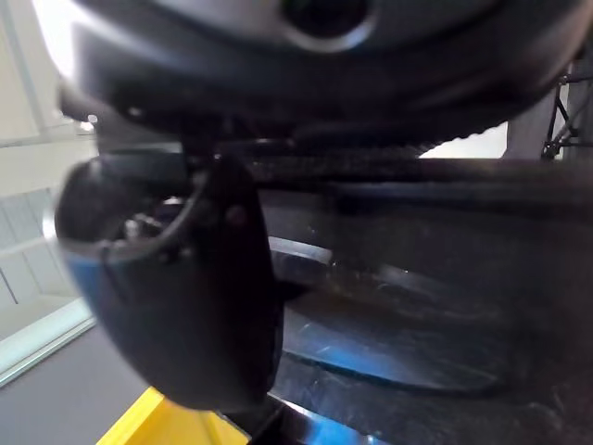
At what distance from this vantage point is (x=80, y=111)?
0.177ft

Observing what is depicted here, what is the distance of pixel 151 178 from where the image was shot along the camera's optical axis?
0.056m

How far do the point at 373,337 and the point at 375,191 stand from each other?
0.130 ft

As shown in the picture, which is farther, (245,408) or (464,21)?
(245,408)

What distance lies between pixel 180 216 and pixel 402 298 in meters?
0.056

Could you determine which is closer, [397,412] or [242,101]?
[242,101]

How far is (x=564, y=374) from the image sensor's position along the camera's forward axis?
0.068 meters

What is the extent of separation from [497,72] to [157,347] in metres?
0.087

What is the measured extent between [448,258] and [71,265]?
80mm

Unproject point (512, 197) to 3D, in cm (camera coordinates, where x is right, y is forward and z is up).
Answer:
(4.6, 6.1, 0.7)

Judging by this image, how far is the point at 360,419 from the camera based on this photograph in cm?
8.4

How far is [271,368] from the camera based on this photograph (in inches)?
3.16

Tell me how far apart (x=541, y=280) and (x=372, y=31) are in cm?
6.4

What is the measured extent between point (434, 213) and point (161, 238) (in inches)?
2.33

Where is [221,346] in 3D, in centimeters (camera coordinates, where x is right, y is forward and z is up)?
(-1.9, 6.6, -2.7)

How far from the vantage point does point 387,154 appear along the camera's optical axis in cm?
6.5

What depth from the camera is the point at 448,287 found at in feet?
0.225

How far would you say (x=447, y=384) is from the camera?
0.075 m

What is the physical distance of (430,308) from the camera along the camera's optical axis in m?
0.071

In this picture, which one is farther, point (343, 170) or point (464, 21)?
point (343, 170)

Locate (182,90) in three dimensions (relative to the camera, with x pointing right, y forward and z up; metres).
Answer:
(-0.022, 0.051, 0.026)
